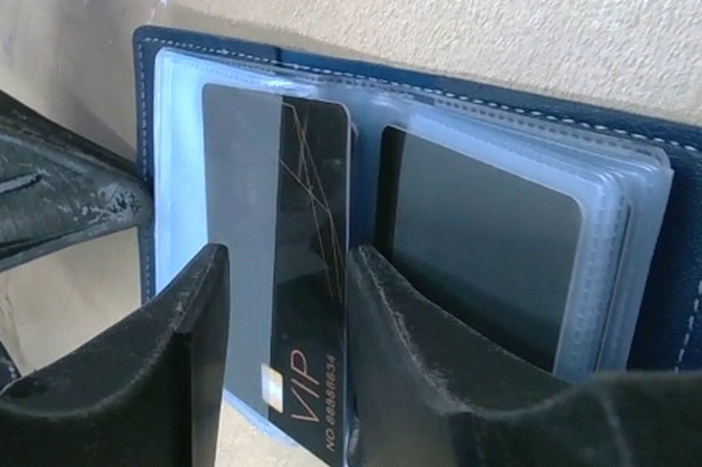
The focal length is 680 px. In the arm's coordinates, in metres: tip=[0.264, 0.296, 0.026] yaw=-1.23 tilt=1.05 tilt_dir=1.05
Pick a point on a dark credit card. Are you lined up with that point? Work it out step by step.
Dark credit card: at (275, 135)
Spot straight below the gripper: (304, 251)
Error right in the image ~ -0.008 m
Error up in the image ~ 0.026 m
Image right, in the arm's axes = (cos(yaw), sin(yaw)) = (cos(-1.23), sin(-1.23)) = (0.334, -0.942)
Image up, in the arm's axes = (-sin(yaw), cos(yaw)) = (0.942, 0.334)
Move = error right * image right + error up * image up = -0.008 * (0.334, -0.942) + 0.026 * (0.942, 0.334) = (0.022, 0.016) m
Goal = tip + move = (0.264, 0.296) + (0.022, 0.016) = (0.286, 0.312) m
Distance to move = sqrt(0.022**2 + 0.016**2) = 0.027 m
Lined up (within 0.02 m)? 0.027 >= 0.02, so no
